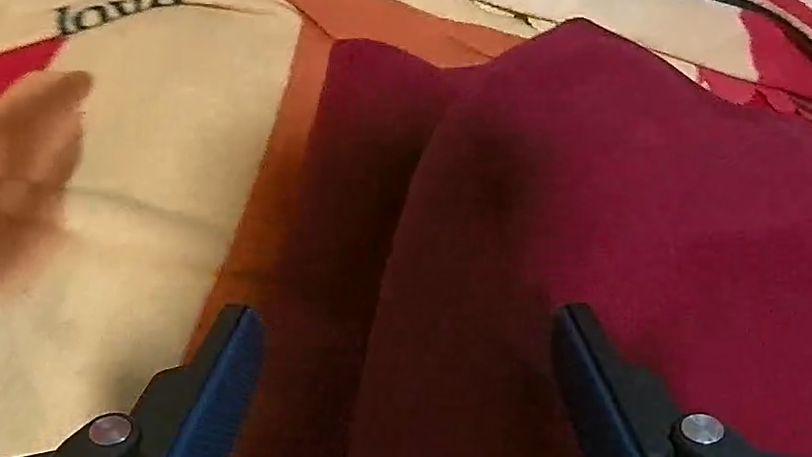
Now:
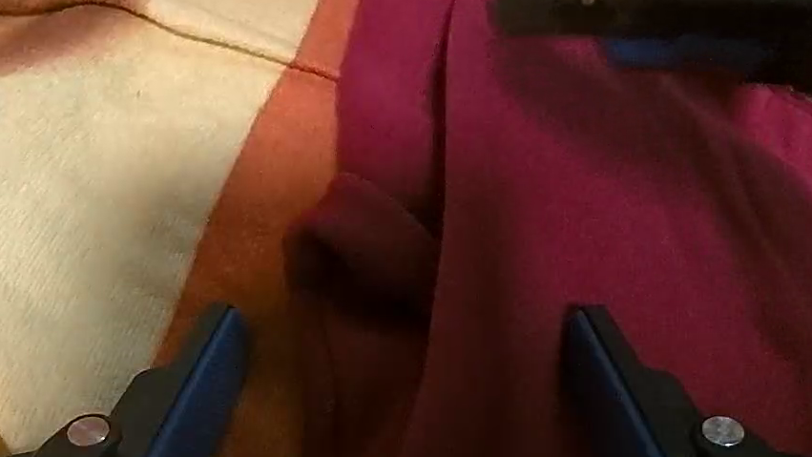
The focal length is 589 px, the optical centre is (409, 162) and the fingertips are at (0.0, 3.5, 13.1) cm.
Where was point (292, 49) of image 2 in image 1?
[230, 238]
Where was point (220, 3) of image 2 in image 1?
[151, 182]
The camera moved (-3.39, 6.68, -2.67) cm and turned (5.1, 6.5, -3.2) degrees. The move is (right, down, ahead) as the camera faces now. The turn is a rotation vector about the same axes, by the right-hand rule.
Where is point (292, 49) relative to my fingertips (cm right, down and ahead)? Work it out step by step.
Match in image 1: (230, 238)
Lens distortion: small
Without the rotation = (230, 238) rotated by (-5.1, -6.5, 3.2) degrees = (145, 284)
Disparity in y = 284 − 49 = 235 px
Pixels from centre = 284 − 162 = 122 px
Depth = (focal length × move down − pixels from centre × move ahead) / disparity = (589 × 6.68 − 122 × (-2.67)) / 235 = (3934.52 − (-325.74)) / 235 = 4260.26 / 235 = 18.1 cm
Right of the camera ≈ -3.7 cm
Down from the camera ≈ -3.6 cm
From the fingertips = (right, down, depth) − fingertips = (-3.7, -3.6, 18.1) − (0.0, 3.5, 13.1) = (-3.7, -7.1, 5.0) cm
Would the fingertips close on that exact spot? no
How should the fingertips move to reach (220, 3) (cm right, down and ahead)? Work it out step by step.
Match in image 1: (151, 182)
Lens distortion: large, but it mostly cancels out here
Without the rotation = (151, 182) rotated by (-5.1, -6.5, 3.2) degrees = (63, 220)
Disparity in y = 220 − 3 = 217 px
Pixels from centre = 220 − 162 = 58 px
Depth = (focal length × move down − pixels from centre × move ahead) / disparity = (589 × 6.68 − 58 × (-2.67)) / 217 = (3934.52 − (-154.86)) / 217 = 4089.38 / 217 = 18.8 cm
Right of the camera ≈ -6.4 cm
Down from the camera ≈ -5.4 cm
From the fingertips = (right, down, depth) − fingertips = (-6.4, -5.4, 18.8) − (0.0, 3.5, 13.1) = (-6.4, -8.9, 5.7) cm
Would the fingertips close on that exact spot? no
